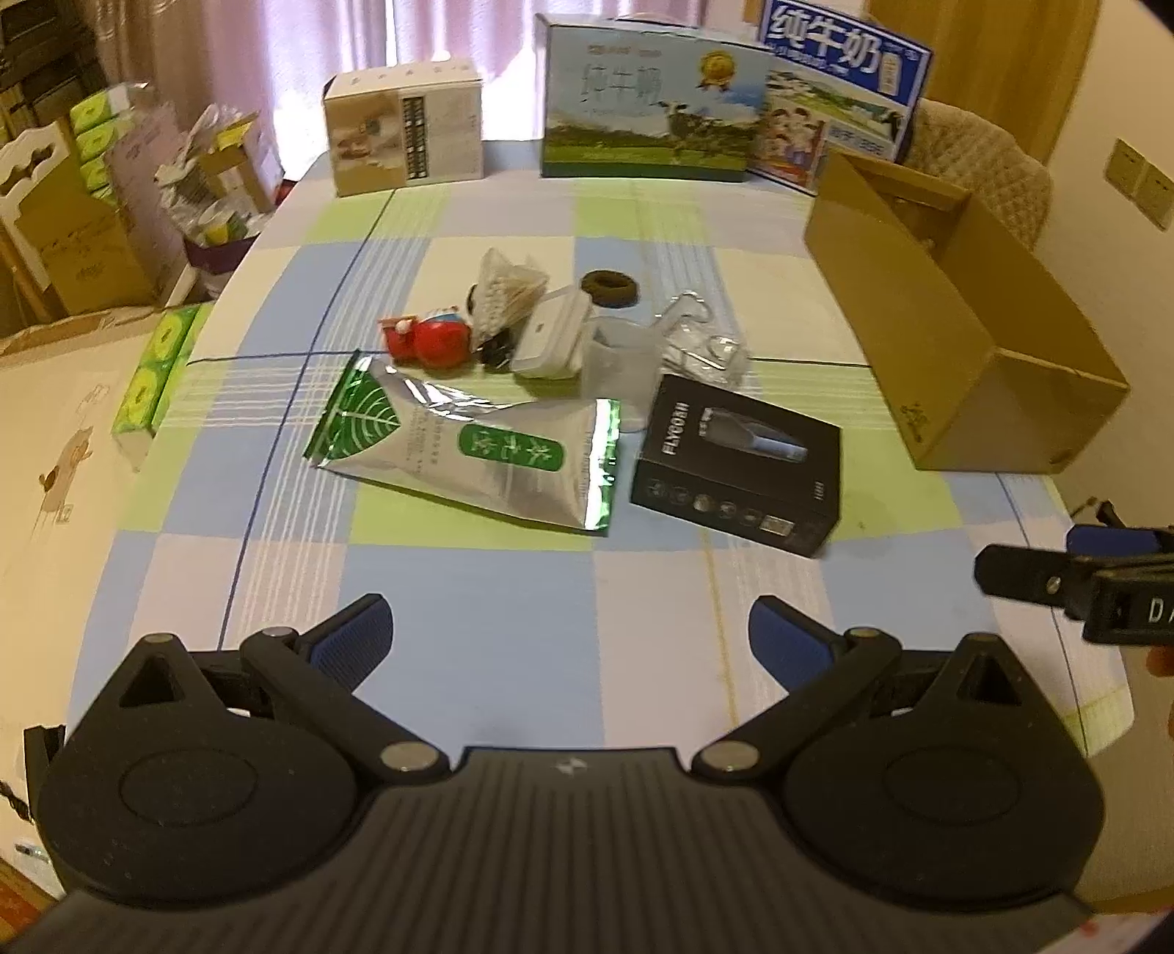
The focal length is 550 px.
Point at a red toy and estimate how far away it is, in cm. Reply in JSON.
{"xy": [434, 339], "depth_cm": 37.6}
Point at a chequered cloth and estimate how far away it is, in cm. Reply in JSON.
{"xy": [527, 634], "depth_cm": 28.7}
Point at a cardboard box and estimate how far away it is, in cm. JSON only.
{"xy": [405, 124], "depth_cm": 50.9}
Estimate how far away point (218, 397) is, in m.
0.37
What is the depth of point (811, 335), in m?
0.46
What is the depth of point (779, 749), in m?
0.06
